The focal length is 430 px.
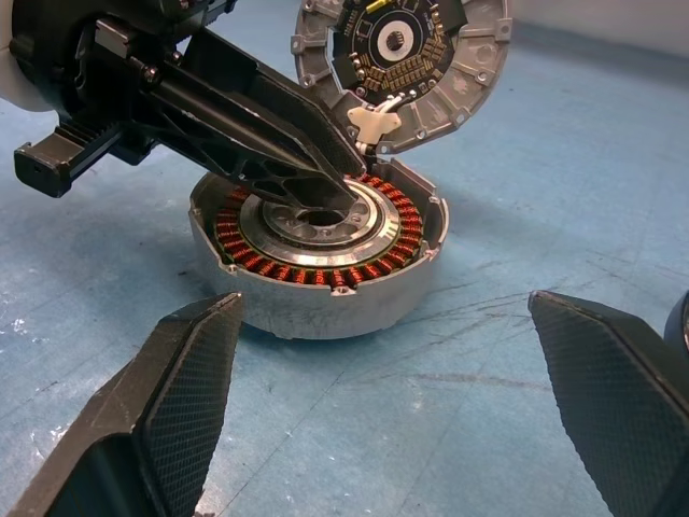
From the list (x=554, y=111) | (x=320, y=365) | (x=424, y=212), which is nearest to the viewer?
(x=320, y=365)

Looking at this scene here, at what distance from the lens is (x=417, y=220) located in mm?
169

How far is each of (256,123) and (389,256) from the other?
0.208 feet

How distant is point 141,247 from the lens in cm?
18.9

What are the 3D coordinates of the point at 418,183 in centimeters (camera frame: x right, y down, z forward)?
(3.3, -3.2, 18.0)

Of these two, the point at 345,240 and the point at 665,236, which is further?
the point at 665,236

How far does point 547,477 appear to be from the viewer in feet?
0.407

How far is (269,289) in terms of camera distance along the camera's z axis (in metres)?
0.129

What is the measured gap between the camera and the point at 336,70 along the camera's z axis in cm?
19.6

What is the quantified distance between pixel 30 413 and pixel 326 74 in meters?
0.172

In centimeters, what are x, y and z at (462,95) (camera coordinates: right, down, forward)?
(5.1, -6.9, 17.7)

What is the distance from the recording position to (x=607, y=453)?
0.074 metres

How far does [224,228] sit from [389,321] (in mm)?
69

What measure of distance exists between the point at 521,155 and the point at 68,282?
26.9 cm

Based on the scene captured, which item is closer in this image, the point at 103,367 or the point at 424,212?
the point at 103,367

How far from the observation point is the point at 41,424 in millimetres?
128

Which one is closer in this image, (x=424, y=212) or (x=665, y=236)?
(x=424, y=212)

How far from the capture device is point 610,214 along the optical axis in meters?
0.237

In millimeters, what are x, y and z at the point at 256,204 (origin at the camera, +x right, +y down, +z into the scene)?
(-32, -22, 167)

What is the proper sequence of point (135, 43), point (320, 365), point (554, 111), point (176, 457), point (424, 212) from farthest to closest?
point (554, 111), point (424, 212), point (320, 365), point (135, 43), point (176, 457)

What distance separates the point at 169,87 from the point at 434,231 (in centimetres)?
10.3

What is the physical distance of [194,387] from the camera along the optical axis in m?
0.073

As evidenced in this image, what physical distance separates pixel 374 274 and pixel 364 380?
37 millimetres
